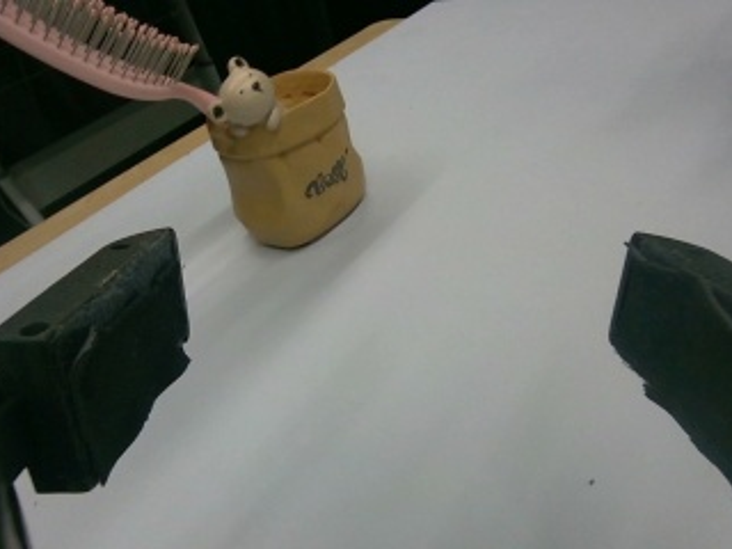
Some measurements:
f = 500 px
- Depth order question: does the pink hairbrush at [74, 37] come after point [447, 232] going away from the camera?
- No
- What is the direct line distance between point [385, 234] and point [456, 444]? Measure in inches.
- As the crow flies, point [385, 234] to point [456, 444] is 5.5in.
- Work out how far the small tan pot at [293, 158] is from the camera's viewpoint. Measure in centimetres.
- Relative to the camera, the small tan pot at [293, 158] sits at a depth of 26.3cm.
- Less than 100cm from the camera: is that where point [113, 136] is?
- No
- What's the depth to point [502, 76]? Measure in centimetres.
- In this image, the depth of point [502, 76] is roughly 41.8cm.
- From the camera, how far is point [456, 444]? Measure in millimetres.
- The distance from the camera to point [456, 444] is 180mm.
